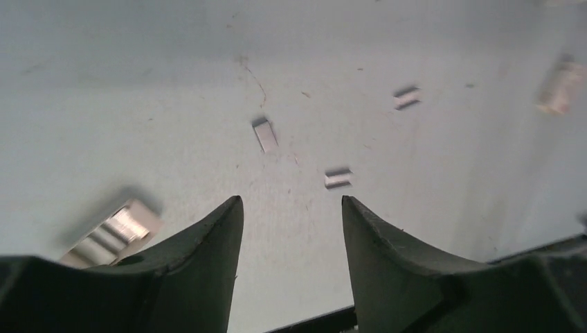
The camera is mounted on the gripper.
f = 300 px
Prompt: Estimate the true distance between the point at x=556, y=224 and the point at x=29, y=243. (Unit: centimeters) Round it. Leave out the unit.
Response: 66

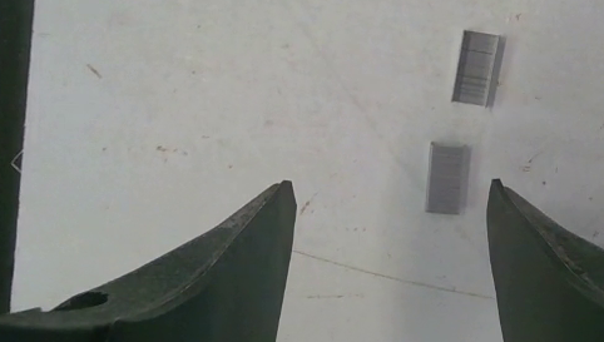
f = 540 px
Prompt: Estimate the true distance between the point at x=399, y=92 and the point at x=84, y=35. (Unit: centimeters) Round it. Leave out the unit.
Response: 12

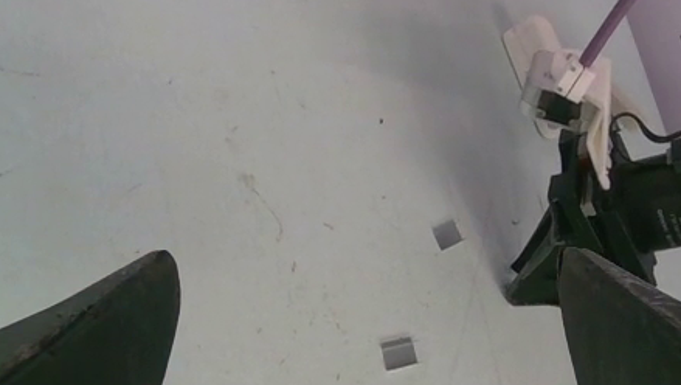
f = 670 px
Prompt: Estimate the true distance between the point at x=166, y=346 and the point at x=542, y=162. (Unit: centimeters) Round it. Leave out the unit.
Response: 48

